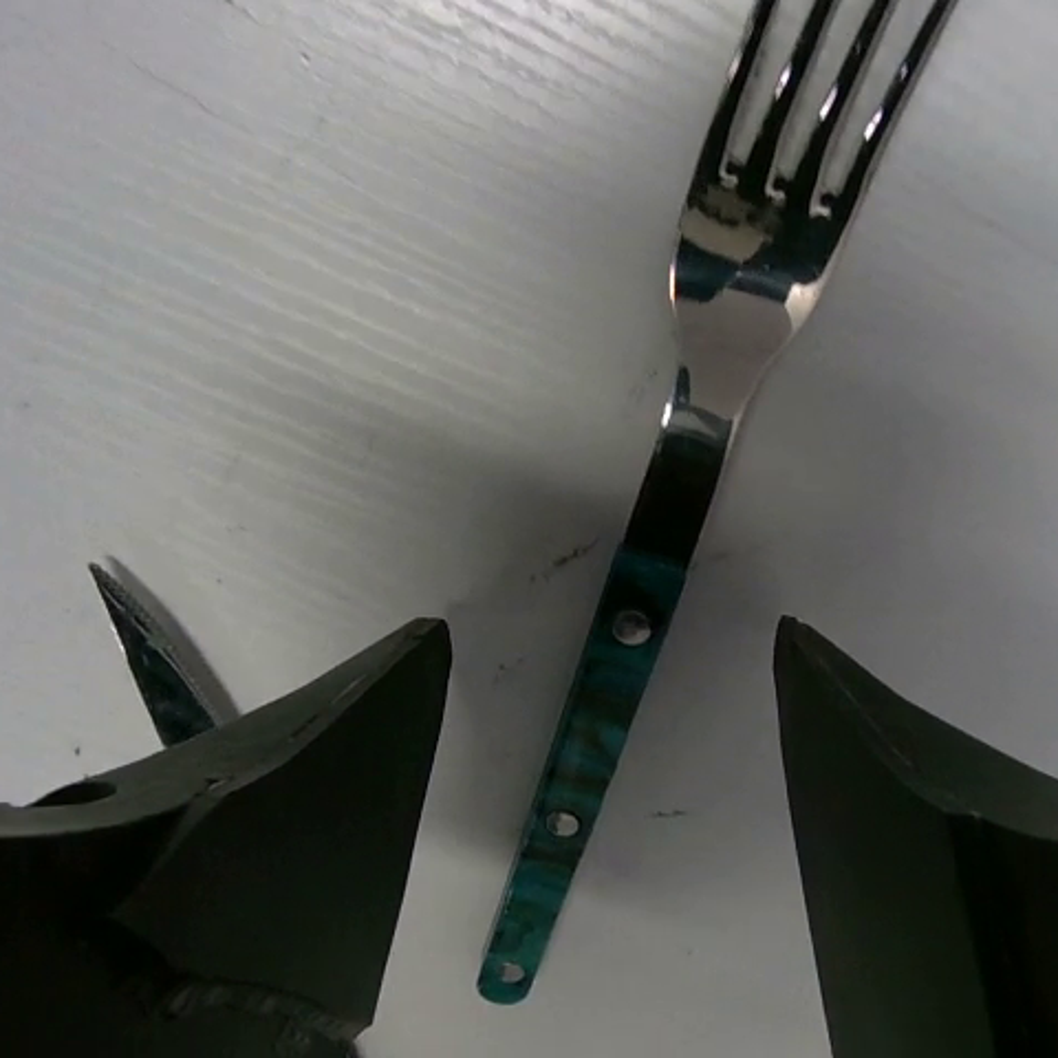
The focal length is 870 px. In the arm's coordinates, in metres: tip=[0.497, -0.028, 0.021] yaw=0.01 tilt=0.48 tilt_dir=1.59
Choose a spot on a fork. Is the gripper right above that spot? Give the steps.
Fork: at (765, 230)
Going straight down, the gripper lands at: (610, 634)
Gap right in the picture ≈ 0.023 m
Gap up in the picture ≈ 0.067 m
Picture right, in the arm's axes = (cos(yaw), sin(yaw)) = (cos(0.01), sin(0.01)) = (1.000, 0.010)
Picture up, in the arm's axes = (-sin(yaw), cos(yaw)) = (-0.010, 1.000)
Move = gap right * picture right + gap up * picture up = 0.023 * (1.000, 0.010) + 0.067 * (-0.010, 1.000) = (0.022, 0.067) m
Goal = tip + move = (0.497, -0.028) + (0.022, 0.067) = (0.519, 0.039) m
Distance to move = sqrt(0.022^2 + 0.067^2) = 0.071 m
Lined up (within 0.02 m)? 0.071 >= 0.02, so no
